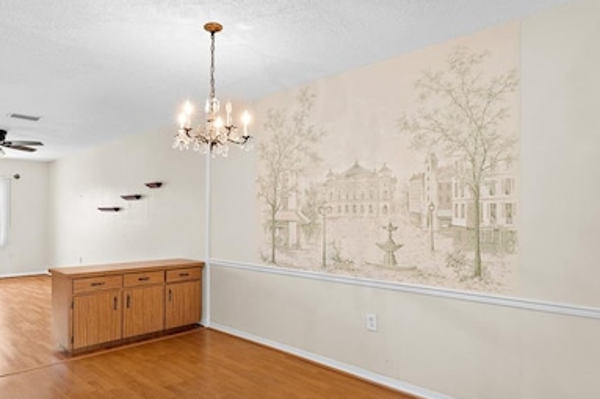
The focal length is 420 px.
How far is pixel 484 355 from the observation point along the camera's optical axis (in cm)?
301

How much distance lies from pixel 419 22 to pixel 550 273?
174 centimetres

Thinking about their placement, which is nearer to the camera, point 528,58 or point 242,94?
point 528,58

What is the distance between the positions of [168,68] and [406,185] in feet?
6.94

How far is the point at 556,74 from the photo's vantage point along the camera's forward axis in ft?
9.41

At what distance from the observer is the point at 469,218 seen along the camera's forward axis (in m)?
3.13

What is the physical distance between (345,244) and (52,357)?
2887 millimetres

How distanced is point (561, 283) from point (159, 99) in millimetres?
3676

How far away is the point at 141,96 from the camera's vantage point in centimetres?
410

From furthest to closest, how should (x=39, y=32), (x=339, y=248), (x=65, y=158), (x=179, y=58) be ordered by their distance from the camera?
1. (x=65, y=158)
2. (x=339, y=248)
3. (x=179, y=58)
4. (x=39, y=32)

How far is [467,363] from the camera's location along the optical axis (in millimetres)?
3069

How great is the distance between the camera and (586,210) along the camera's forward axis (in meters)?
2.74

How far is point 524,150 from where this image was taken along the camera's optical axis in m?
2.95

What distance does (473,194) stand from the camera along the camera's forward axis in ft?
10.2

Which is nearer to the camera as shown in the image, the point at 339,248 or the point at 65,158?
the point at 339,248

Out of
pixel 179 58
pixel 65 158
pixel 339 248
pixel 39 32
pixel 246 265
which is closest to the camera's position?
pixel 39 32

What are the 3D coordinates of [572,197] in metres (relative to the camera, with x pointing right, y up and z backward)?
(1.54, 0.00, -2.78)

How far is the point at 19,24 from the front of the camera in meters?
2.44

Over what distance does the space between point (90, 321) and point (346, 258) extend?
8.22 ft

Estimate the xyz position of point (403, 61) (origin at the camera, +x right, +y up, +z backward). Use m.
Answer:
(0.75, 1.05, -3.46)

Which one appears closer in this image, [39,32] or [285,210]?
[39,32]

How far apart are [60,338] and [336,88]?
3522 millimetres

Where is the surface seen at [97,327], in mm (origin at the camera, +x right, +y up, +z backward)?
(-1996, -1268, -3786)
